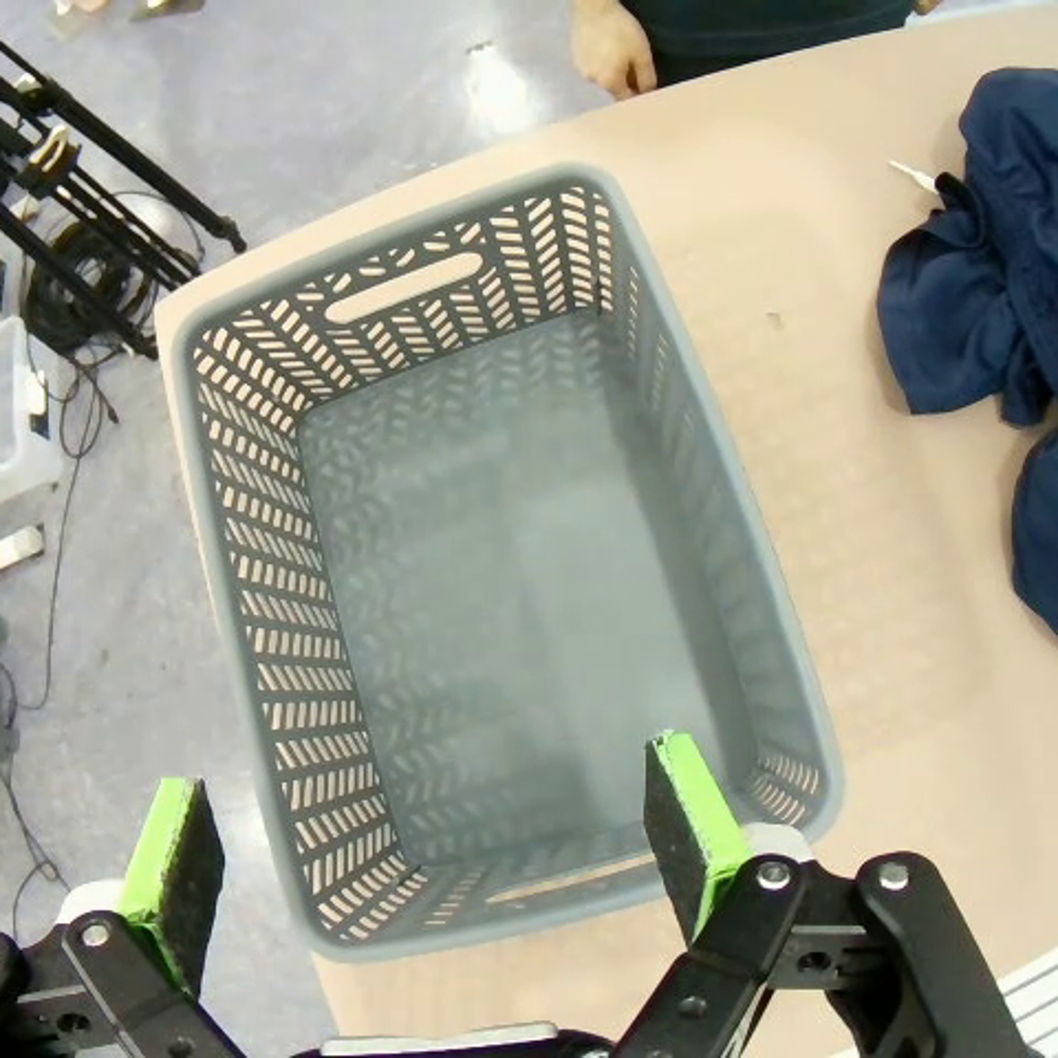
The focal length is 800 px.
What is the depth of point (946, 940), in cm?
7.4
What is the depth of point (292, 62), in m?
1.674
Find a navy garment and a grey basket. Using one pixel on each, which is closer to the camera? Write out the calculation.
Navy garment: pixel (1015, 296), depth ≈ 34.8 cm
Grey basket: pixel (492, 567), depth ≈ 43.2 cm
Depths: 34.8 < 43.2
Closer: navy garment
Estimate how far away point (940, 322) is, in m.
0.373
